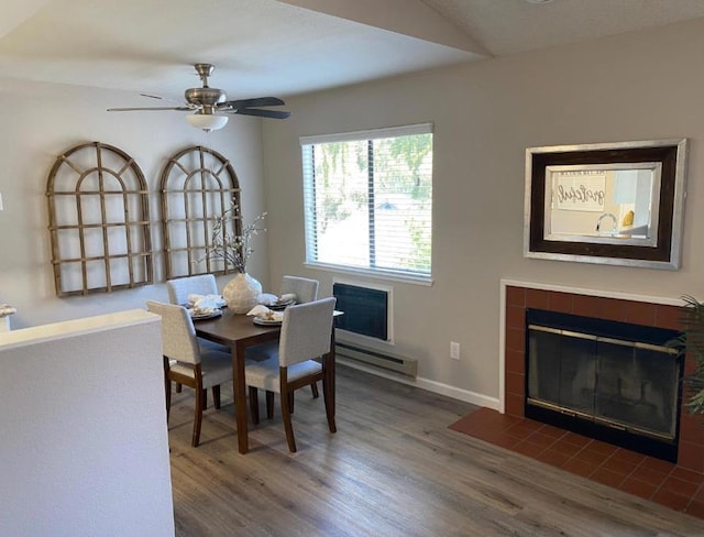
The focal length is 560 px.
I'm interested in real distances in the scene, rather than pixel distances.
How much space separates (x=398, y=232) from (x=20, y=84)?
2.93 meters

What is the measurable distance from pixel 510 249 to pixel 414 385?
137cm

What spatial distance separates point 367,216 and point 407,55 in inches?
60.3

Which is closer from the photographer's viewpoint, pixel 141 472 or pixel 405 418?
pixel 141 472

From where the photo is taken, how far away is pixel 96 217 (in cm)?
436

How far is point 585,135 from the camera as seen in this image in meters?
3.25

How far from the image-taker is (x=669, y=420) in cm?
309

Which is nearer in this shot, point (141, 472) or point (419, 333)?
point (141, 472)

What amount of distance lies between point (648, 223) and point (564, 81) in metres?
0.96

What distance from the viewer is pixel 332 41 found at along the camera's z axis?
120 inches

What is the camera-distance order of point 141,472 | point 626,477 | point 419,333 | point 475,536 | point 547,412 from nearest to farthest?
point 141,472 → point 475,536 → point 626,477 → point 547,412 → point 419,333

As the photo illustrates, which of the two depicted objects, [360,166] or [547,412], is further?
[360,166]

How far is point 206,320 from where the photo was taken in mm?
3590

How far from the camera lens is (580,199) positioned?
3293 mm

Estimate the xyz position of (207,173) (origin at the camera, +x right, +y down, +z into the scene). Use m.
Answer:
(-1.29, -0.85, 5.00)

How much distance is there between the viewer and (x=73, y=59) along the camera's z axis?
3.39m

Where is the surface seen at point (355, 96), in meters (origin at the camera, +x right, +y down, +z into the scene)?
(0.03, -1.38, 4.51)

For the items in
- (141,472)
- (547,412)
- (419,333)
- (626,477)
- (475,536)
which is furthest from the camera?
(419,333)

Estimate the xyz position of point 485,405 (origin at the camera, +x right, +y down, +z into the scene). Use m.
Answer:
(0.93, 0.96, 3.93)

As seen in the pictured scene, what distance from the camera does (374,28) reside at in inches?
111

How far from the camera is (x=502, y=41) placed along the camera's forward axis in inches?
132

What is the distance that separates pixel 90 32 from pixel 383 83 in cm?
214

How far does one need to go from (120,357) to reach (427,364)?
2.79 meters
